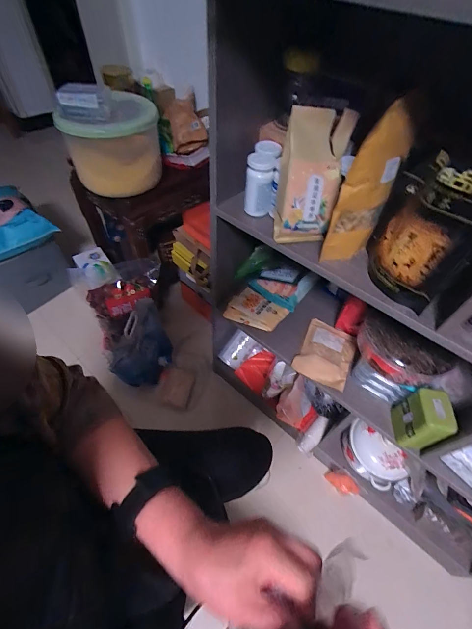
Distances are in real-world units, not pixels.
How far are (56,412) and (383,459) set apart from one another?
0.852 m

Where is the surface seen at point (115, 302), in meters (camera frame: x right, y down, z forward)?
(-0.437, -0.042, 1.083)

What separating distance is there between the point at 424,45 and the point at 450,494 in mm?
915

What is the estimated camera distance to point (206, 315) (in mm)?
1480

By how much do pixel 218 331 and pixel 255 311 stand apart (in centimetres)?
21.1

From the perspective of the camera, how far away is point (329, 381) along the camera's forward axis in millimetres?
731

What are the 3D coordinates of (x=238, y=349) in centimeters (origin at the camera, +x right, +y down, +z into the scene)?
(1.0, 12.2, 105.5)

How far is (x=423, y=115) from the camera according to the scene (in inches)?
17.98

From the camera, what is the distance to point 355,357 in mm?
775

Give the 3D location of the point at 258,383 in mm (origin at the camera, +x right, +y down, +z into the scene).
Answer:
(85, 257, 1113)

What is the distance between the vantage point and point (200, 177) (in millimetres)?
1060

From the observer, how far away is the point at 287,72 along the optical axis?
0.537m

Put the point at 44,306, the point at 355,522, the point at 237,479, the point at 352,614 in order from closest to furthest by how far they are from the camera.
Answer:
the point at 352,614 < the point at 237,479 < the point at 355,522 < the point at 44,306

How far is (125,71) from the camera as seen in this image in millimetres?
900

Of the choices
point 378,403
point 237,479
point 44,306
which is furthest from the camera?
point 44,306

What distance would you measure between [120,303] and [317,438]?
81.5 cm

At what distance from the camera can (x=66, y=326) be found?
1.463 m

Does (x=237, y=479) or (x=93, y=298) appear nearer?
(x=237, y=479)

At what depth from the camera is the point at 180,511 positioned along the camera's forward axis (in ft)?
0.905

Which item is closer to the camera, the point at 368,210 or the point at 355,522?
the point at 368,210

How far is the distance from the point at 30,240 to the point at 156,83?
2.457 ft

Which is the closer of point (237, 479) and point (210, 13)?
point (210, 13)

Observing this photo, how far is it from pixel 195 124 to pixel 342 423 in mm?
1025
